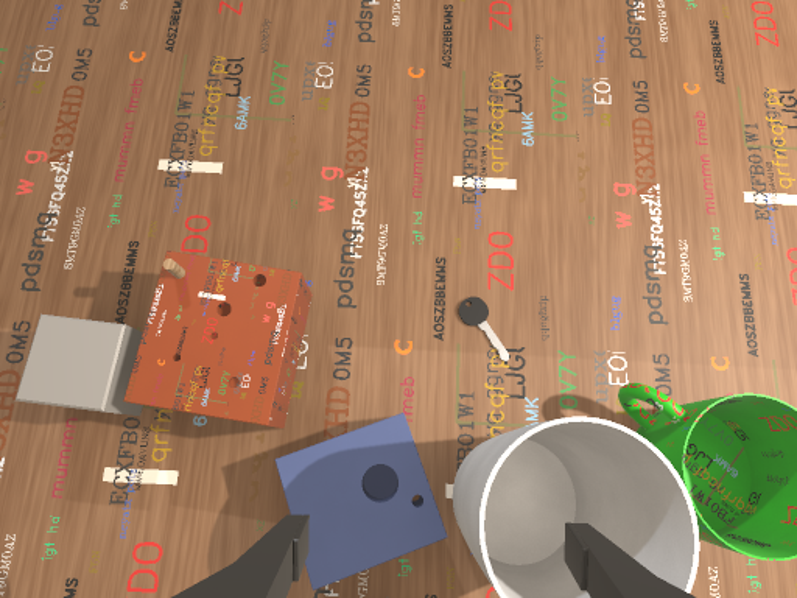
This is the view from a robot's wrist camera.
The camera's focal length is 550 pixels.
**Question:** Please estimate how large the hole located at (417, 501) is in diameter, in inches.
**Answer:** 0.3

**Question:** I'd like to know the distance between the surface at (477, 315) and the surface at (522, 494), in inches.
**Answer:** 4.9

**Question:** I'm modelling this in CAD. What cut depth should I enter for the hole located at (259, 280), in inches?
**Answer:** 0.3

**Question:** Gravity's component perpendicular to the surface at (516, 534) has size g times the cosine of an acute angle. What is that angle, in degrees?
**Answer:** 0

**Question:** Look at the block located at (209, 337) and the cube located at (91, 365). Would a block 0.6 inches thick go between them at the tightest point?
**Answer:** No

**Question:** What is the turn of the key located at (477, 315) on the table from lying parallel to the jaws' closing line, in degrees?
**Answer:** 65

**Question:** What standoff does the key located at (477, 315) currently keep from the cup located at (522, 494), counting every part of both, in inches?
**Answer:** 2.0

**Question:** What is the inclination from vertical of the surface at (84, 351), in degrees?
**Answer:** 90

